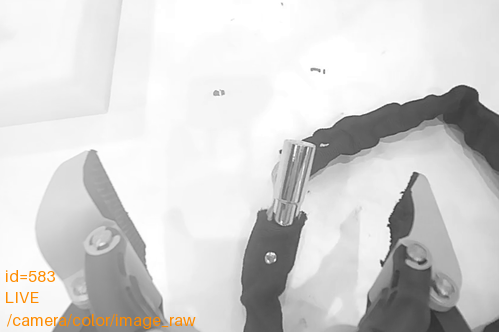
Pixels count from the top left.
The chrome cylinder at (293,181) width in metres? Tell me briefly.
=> 0.019 m, roughly.
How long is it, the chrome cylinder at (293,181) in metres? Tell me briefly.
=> About 0.049 m.
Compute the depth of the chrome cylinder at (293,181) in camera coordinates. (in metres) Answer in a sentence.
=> It's roughly 0.156 m from the lens.
